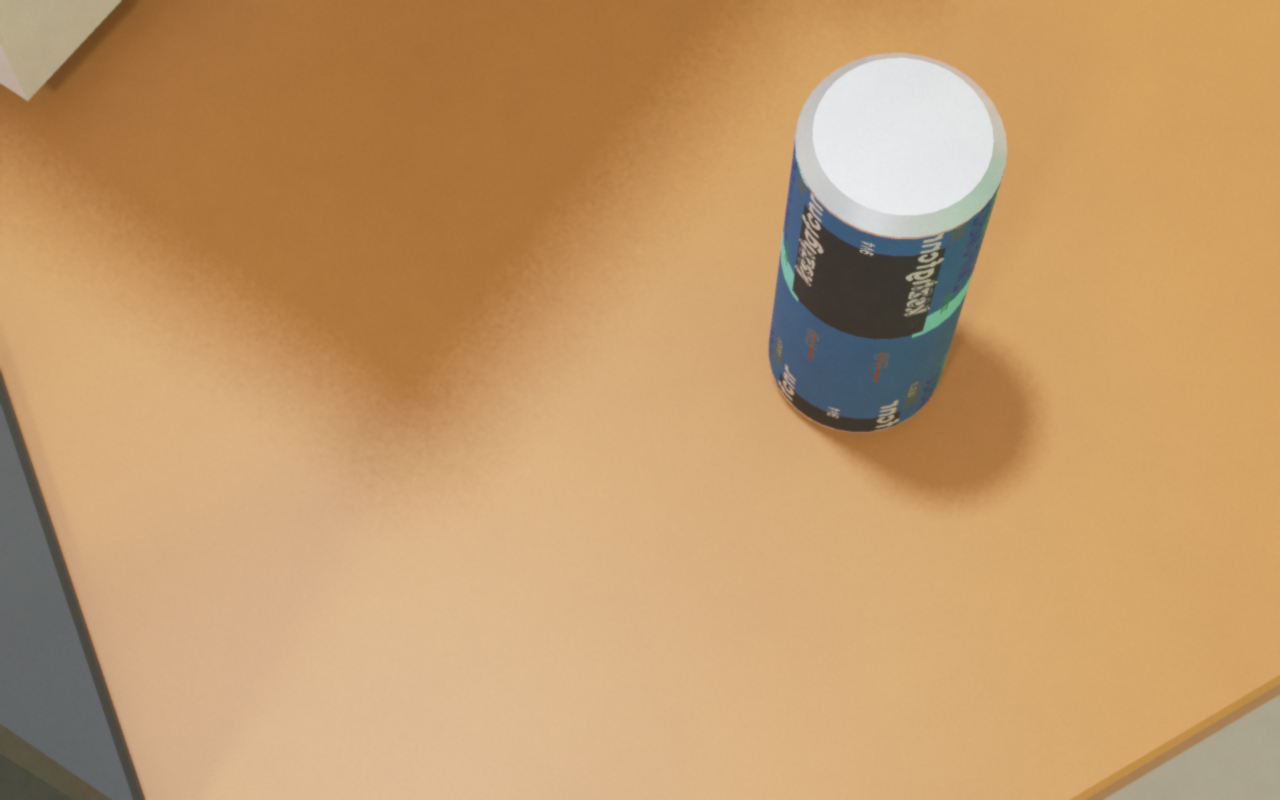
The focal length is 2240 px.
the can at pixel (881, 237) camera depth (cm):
55.1
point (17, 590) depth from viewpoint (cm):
63.7
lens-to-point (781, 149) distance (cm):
70.8
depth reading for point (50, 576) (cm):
63.9
